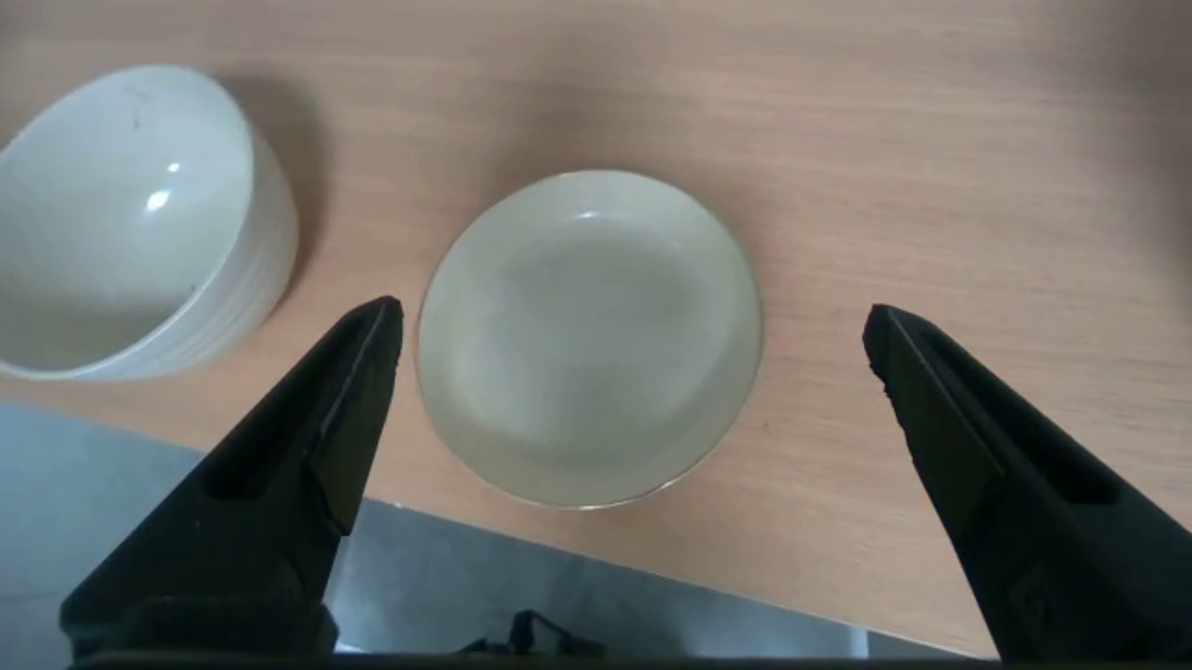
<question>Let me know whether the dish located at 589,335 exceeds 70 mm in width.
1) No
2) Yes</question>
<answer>2)</answer>
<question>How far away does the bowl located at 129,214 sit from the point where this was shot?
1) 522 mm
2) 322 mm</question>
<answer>2)</answer>
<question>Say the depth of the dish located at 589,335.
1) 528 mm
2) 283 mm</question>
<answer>2)</answer>
